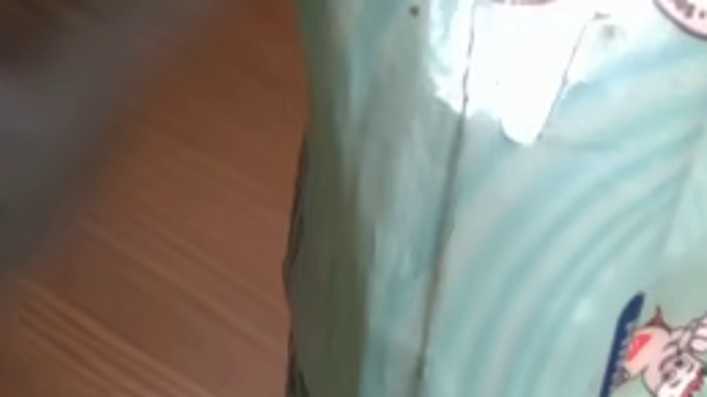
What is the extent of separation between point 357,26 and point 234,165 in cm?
49.8

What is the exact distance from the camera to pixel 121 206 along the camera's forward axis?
0.531 metres

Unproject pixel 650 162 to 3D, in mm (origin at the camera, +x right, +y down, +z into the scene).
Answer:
(23, -3, 68)

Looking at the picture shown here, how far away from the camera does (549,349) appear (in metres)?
0.066

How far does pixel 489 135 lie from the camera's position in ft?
0.213

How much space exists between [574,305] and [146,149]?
1.654ft

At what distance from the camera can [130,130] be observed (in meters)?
0.552

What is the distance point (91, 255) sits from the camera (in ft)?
1.693

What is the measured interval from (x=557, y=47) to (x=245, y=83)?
530 millimetres

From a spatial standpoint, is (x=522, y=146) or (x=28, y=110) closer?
(x=522, y=146)

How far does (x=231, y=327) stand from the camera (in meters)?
0.522

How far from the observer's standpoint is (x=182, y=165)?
552 millimetres

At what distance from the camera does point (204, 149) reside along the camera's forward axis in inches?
22.04

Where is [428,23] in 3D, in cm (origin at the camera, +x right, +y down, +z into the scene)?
(0.6, -1.3, 6.5)

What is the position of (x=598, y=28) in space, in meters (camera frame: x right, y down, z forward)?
(0.019, -0.013, 0.066)

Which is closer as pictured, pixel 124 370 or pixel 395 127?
pixel 395 127

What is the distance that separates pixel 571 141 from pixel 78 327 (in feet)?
1.535

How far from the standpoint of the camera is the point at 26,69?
0.496 metres

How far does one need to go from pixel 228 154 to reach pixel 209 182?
0.022 m
